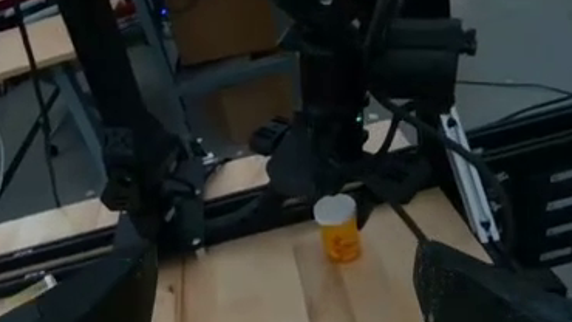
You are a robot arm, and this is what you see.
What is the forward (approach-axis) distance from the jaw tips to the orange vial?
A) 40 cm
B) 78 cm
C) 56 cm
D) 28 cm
A
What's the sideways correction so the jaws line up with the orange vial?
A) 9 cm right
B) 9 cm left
A
